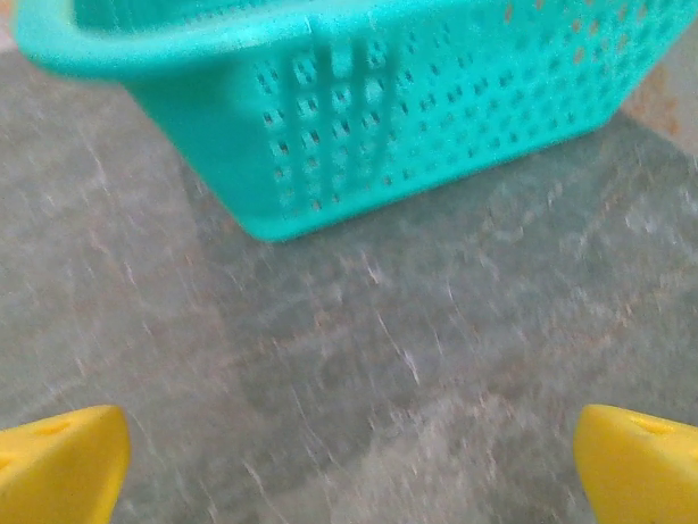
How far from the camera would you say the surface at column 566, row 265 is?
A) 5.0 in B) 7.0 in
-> B
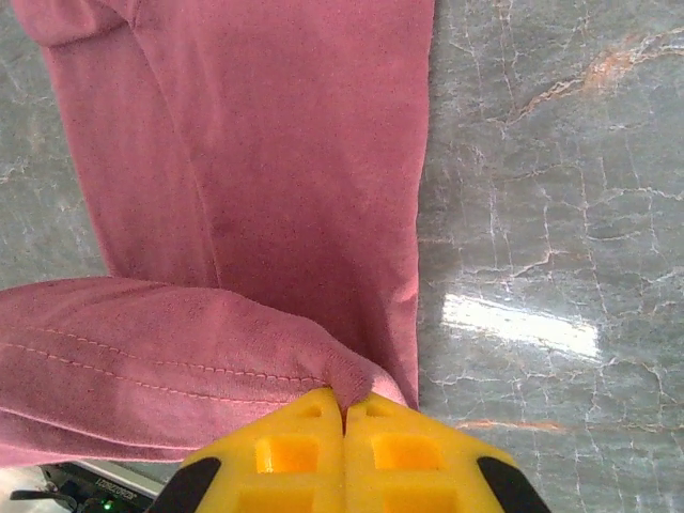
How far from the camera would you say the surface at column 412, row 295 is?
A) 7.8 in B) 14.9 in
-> A
